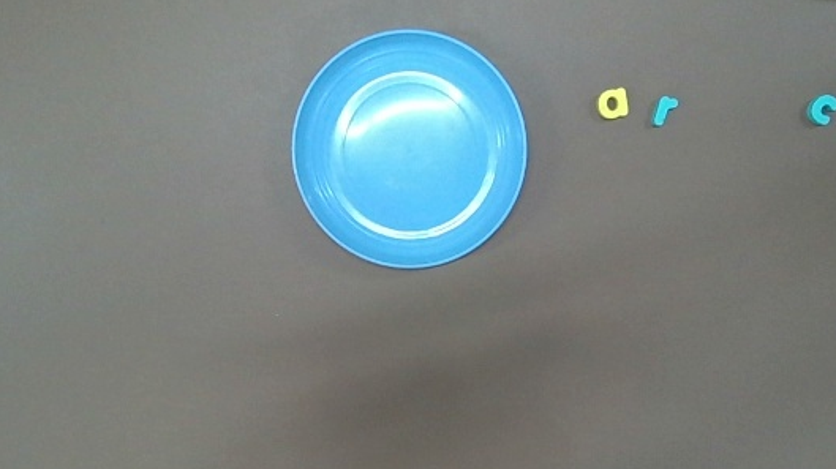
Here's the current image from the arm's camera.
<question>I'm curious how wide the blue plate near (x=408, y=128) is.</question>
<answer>Close to 19.6cm.</answer>
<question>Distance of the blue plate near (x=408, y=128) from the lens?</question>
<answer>52.7cm, roughly.</answer>
